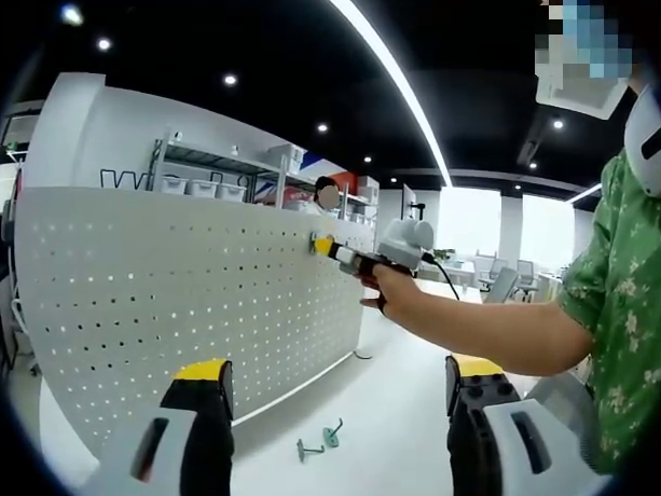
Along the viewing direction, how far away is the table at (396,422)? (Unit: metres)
0.329
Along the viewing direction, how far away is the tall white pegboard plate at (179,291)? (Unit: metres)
0.224
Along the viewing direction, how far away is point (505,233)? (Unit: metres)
4.567
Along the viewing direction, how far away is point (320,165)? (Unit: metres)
4.358
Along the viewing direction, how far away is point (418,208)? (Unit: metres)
2.200
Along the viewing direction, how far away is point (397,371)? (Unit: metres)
0.521
